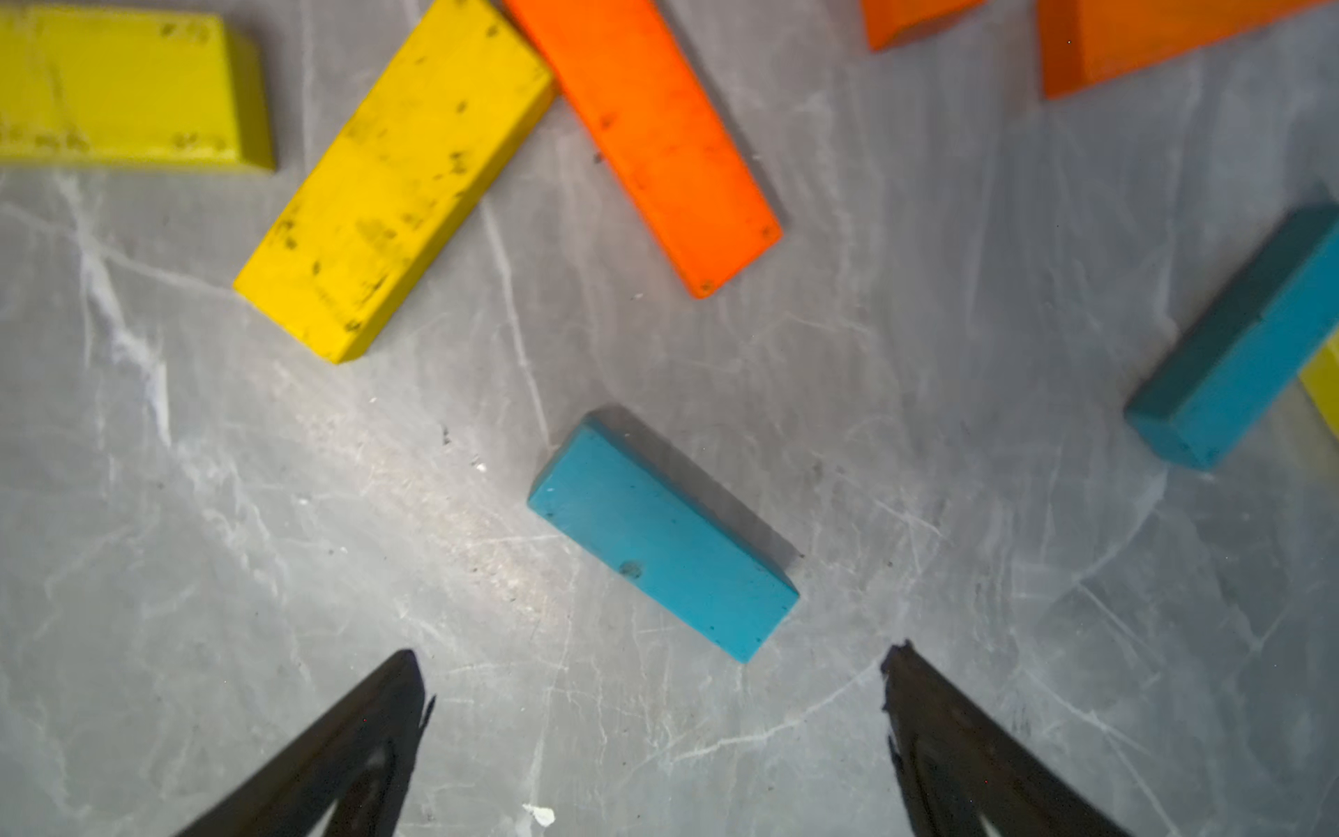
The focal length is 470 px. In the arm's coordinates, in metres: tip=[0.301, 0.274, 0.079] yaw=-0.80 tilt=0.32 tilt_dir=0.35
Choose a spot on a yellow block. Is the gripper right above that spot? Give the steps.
Yellow block: pixel (123, 85)
Where the gripper would land: (636, 557)
Gap right in the picture ≈ -0.118 m
Gap up in the picture ≈ 0.116 m
Picture right, in the arm's axes = (cos(yaw), sin(yaw)) = (cos(-0.80), sin(-0.80)) = (0.697, -0.717)
Picture up, in the arm's axes = (-sin(yaw), cos(yaw)) = (0.717, 0.697)
Move = gap right × picture right + gap up × picture up = -0.118 × (0.697, -0.717) + 0.116 × (0.717, 0.697) = (0.001, 0.165) m
New position = tip + move = (0.301, 0.274) + (0.001, 0.165) = (0.302, 0.439) m
Distance to move = √(0.001² + 0.165²) = 0.165 m
Lined up (within 0.02 m)? 0.165 ≥ 0.02, so no
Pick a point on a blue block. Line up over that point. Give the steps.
Blue block: pixel (602, 495)
Where the gripper would land: (636, 557)
Gap right in the picture ≈ -0.011 m
Gap up in the picture ≈ 0.019 m
Picture right, in the arm's axes = (cos(yaw), sin(yaw)) = (cos(-0.80), sin(-0.80)) = (0.697, -0.717)
Picture up, in the arm's axes = (-sin(yaw), cos(yaw)) = (0.717, 0.697)
Move = gap right × picture right + gap up × picture up = -0.011 × (0.697, -0.717) + 0.019 × (0.717, 0.697) = (0.006, 0.021) m
New position = tip + move = (0.301, 0.274) + (0.006, 0.021) = (0.307, 0.295) m
Distance to move = √(0.006² + 0.021²) = 0.022 m
Already lined up (within 0.02 m)? 0.022 ≥ 0.02, so no
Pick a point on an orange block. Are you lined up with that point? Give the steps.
Orange block: pixel (639, 100)
Where the gripper would land: (636, 557)
Gap right in the picture ≈ 0.000 m
Gap up in the picture ≈ 0.120 m
Picture right, in the arm's axes = (cos(yaw), sin(yaw)) = (cos(-0.80), sin(-0.80)) = (0.697, -0.717)
Picture up, in the arm's axes = (-sin(yaw), cos(yaw)) = (0.717, 0.697)
Move = gap right × picture right + gap up × picture up = 0.000 × (0.697, -0.717) + 0.120 × (0.717, 0.697) = (0.086, 0.084) m
New position = tip + move = (0.301, 0.274) + (0.086, 0.084) = (0.387, 0.358) m
Distance to move = √(0.086² + 0.084²) = 0.120 m
Lined up (within 0.02 m)? 0.120 ≥ 0.02, so no
